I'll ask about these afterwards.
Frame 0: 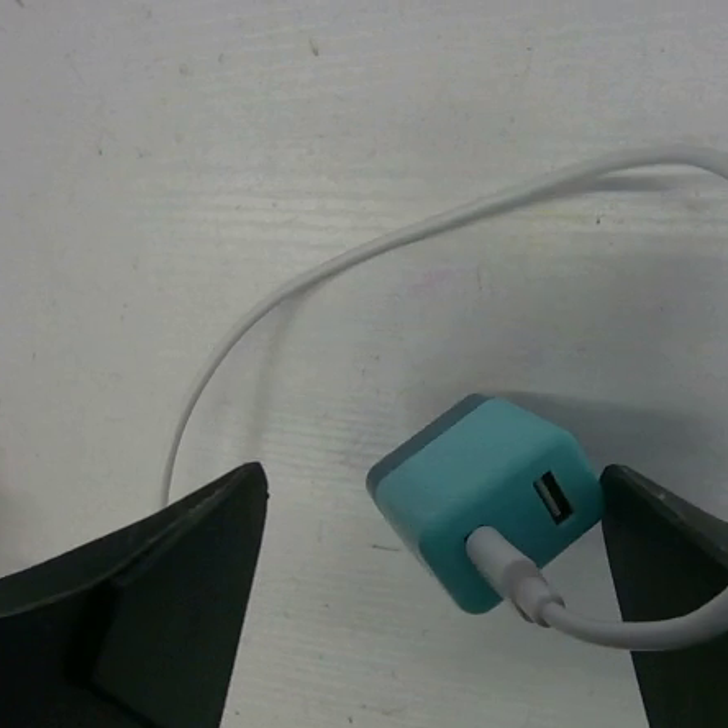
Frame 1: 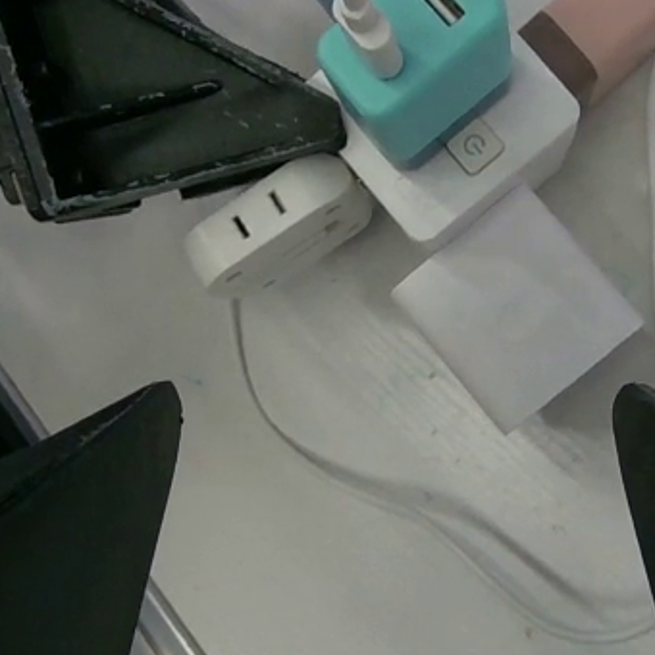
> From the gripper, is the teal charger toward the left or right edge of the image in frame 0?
right
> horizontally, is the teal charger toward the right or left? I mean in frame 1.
right
